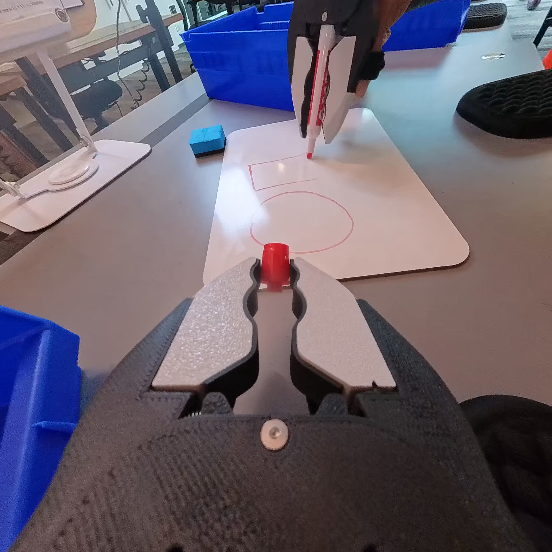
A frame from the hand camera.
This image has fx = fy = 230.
Q: Find the distance between the small red cap @ 275,262 and the surface at 433,86.
Options: 32.8 centimetres | 22.2 centimetres | 48.4 centimetres | 15.0 centimetres
A: 48.4 centimetres
Q: Depth to the small red cap @ 275,262, please.
Options: 13.0 centimetres | 6.6 centimetres
A: 13.0 centimetres
Q: Say which is more distant from the camera: the surface at 55,148 or the surface at 400,138.
Options: the surface at 55,148 | the surface at 400,138
A: the surface at 55,148
Q: Tell me which of the surface at 181,230 and the surface at 37,354 sits nearer to the lens.
Options: the surface at 181,230 | the surface at 37,354
A: the surface at 37,354
Q: Report the point-to-point distance between the surface at 16,240 and the surface at 37,354.
Options: 9.7 centimetres | 27.0 centimetres | 45.0 centimetres | 16.2 centimetres
A: 27.0 centimetres
Q: Distance from camera to the surface at 433,86: does it exceed 20 centimetres?
Options: No | Yes
A: Yes
